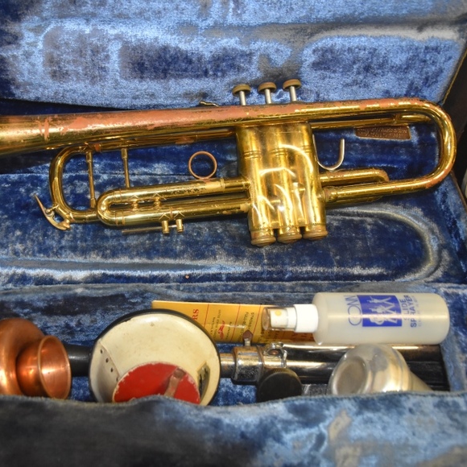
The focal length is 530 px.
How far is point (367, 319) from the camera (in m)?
0.38
